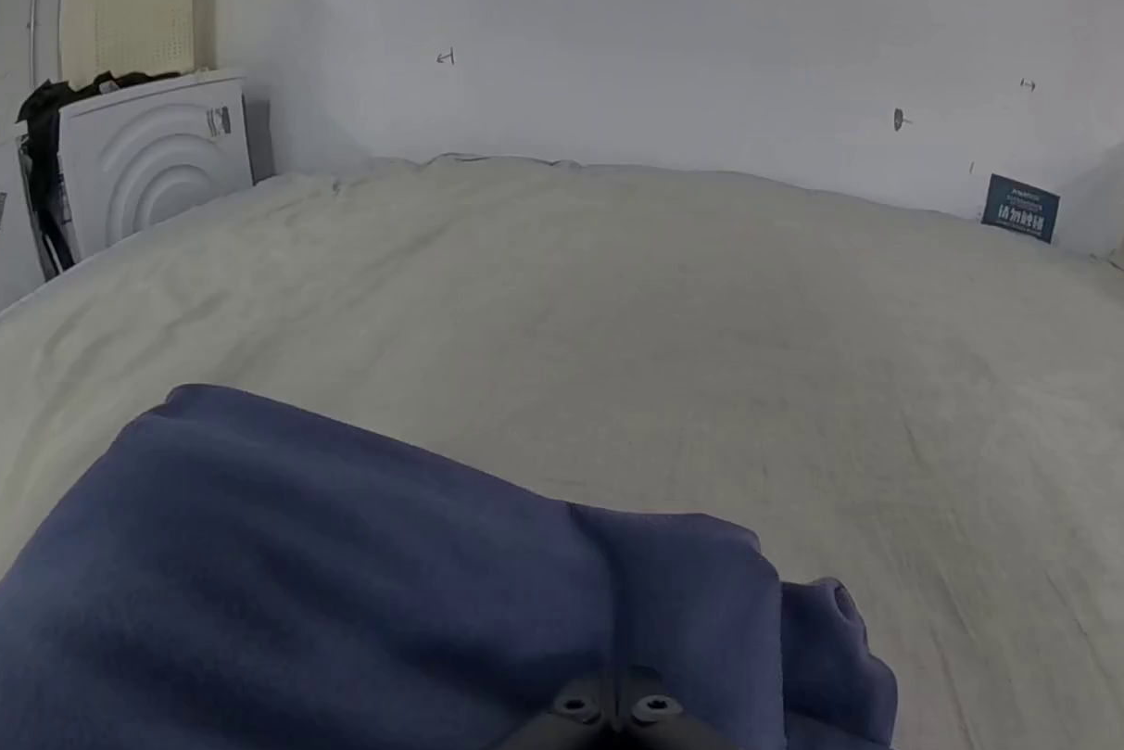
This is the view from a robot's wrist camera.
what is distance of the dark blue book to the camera The camera is 83.8 cm from the dark blue book.
